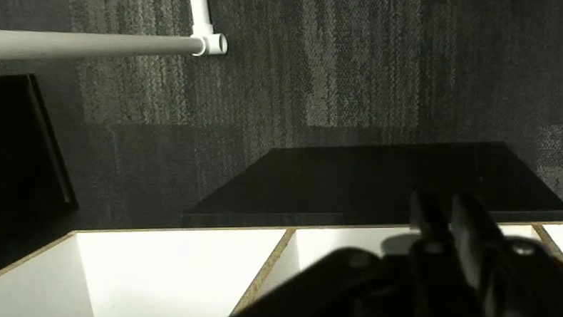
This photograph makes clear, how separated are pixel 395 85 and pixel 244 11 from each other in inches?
13.63

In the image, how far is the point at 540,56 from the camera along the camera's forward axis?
98.8 centimetres

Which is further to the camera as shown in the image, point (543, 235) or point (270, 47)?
point (270, 47)

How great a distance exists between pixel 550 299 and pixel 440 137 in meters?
1.017

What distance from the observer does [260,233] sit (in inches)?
26.20

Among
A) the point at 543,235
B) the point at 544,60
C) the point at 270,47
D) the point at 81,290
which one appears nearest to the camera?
the point at 543,235

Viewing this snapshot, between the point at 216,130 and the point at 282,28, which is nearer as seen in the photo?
the point at 282,28

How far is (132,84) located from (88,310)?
1.963 ft

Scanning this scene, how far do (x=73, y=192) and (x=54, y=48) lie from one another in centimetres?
65.6

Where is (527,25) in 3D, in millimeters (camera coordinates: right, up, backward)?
(479, 262, -984)

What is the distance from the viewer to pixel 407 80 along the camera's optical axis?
3.477 ft

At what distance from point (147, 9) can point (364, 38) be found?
463 millimetres

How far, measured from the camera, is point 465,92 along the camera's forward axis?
1037 mm

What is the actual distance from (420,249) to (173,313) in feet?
2.140

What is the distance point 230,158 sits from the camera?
1189 mm

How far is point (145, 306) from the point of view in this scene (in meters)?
0.730

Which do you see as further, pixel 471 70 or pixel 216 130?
pixel 216 130

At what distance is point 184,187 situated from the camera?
1232mm

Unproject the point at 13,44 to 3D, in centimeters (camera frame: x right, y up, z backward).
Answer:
(-30.4, 13.0, -65.5)

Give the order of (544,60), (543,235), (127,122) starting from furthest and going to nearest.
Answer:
1. (127,122)
2. (544,60)
3. (543,235)

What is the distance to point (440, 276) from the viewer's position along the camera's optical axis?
107 millimetres

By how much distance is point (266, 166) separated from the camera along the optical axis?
0.986 meters

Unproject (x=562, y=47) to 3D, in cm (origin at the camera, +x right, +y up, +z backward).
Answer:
(54.9, 21.9, -97.5)
